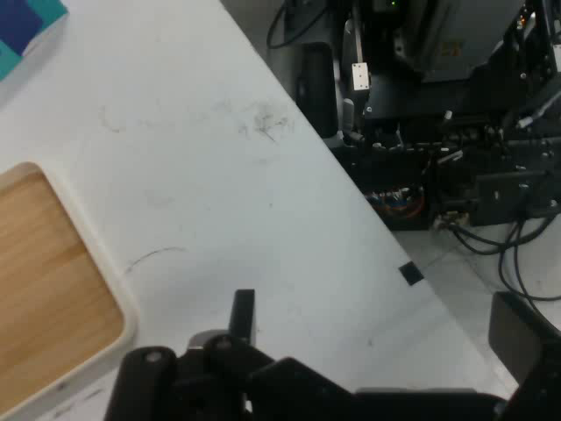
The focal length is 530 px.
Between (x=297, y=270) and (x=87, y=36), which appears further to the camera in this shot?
(x=87, y=36)

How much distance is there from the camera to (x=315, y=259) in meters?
0.456

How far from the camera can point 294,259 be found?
1.499 feet

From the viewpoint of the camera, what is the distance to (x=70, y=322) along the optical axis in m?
0.455

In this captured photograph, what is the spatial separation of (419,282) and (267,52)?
639 mm

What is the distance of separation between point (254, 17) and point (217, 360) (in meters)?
0.964

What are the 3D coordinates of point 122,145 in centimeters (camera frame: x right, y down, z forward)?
(-14.6, -6.0, 49.1)

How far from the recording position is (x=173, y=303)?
0.455 m

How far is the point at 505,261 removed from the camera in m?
0.857

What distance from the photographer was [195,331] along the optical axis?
44.8cm

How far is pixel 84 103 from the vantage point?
503 mm

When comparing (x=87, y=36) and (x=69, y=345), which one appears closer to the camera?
(x=69, y=345)

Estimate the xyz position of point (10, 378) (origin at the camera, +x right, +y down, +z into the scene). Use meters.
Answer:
(-0.226, 0.141, 0.447)

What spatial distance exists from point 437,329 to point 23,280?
356mm

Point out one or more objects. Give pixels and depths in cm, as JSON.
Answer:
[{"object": "carton", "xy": [27, 27], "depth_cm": 50.7}]

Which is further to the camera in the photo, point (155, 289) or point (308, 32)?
point (308, 32)

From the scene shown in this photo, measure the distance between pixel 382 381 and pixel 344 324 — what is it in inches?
2.10

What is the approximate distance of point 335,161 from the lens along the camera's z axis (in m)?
0.477
